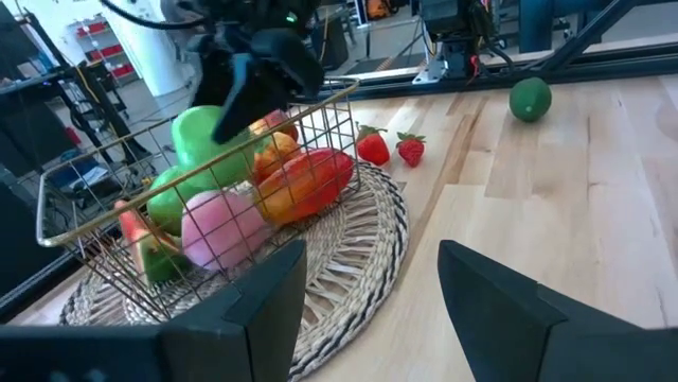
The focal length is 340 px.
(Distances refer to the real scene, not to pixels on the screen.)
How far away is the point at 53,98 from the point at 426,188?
140.55 inches

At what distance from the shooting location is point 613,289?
228mm

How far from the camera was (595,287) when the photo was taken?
233 millimetres

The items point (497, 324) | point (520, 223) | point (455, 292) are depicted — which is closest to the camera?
point (497, 324)

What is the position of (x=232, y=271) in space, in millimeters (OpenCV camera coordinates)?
(-101, 69, 316)

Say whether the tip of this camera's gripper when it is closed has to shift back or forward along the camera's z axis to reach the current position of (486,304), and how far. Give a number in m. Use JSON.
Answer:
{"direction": "back", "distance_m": 0.032}

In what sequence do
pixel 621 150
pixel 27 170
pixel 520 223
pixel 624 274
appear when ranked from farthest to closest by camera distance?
pixel 27 170 → pixel 621 150 → pixel 520 223 → pixel 624 274

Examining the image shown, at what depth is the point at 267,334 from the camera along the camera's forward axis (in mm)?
70

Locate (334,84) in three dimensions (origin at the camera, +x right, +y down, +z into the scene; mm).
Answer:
(-17, -231, 713)

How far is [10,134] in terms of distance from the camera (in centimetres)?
250.8

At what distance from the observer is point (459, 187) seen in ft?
1.193

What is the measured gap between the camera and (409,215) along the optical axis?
34.4 cm

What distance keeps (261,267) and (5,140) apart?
11.301ft

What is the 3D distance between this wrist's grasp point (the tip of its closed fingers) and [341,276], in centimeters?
19.2

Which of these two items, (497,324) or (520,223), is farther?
(520,223)

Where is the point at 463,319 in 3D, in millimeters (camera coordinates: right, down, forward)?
(32, 32, 89)

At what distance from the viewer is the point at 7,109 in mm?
2512

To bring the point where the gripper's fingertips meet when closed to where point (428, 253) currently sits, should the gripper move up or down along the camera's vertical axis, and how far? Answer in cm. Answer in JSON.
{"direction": "down", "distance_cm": 3.0}

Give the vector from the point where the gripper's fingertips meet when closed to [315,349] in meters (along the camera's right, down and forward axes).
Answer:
(-0.029, 0.089, 0.131)

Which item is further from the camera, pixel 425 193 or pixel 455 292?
pixel 425 193

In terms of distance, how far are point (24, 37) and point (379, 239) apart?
3537 mm

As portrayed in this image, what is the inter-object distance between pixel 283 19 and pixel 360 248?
0.226 m

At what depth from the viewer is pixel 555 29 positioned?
0.875 meters

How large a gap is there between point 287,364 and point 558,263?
24.5 centimetres

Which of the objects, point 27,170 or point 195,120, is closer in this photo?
point 195,120

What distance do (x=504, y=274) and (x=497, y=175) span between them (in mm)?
317

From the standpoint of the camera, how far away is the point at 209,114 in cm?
31.1
